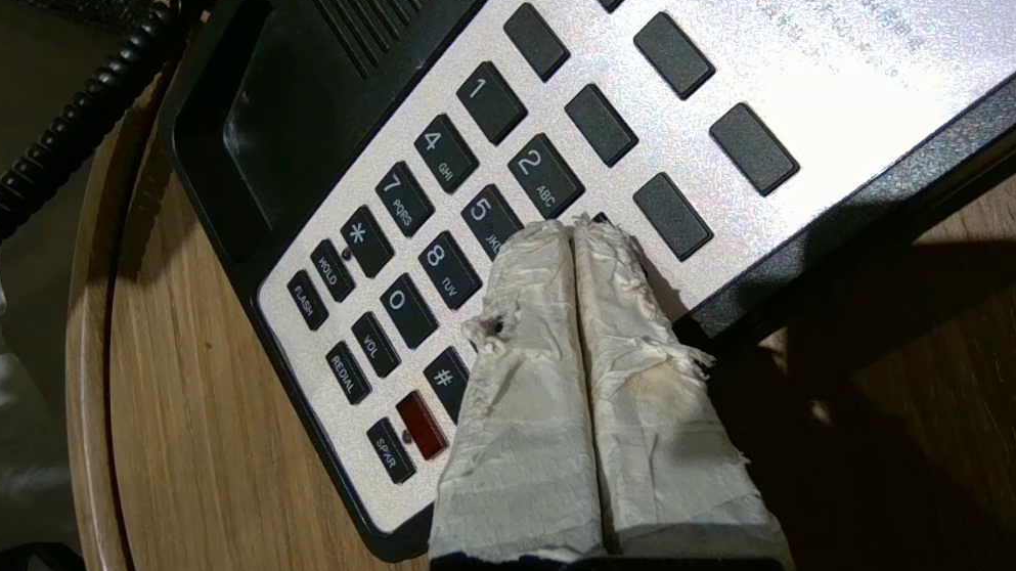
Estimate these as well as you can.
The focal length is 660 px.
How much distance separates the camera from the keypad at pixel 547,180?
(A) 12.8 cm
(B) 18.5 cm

A

